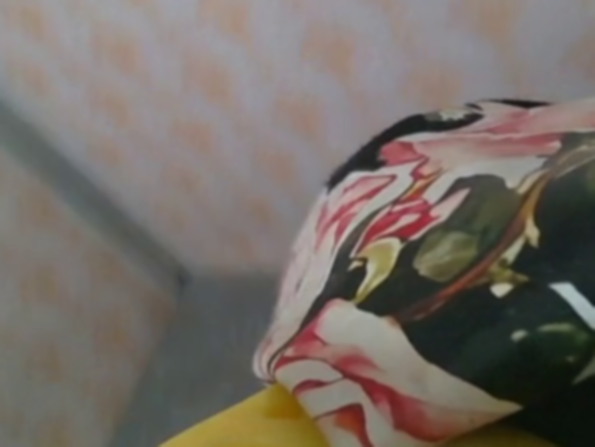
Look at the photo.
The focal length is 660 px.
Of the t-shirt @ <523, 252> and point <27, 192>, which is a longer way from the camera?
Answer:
point <27, 192>
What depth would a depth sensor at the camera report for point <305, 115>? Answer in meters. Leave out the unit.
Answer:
0.627
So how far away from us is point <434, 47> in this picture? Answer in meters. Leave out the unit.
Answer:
0.509
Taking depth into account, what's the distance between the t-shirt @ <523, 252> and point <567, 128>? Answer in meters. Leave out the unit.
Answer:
0.022
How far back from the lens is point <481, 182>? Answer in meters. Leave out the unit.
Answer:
0.071
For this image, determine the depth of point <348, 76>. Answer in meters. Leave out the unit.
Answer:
0.567
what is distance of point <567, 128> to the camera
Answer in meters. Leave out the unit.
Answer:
0.072
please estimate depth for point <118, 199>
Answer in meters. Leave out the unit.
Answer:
0.881
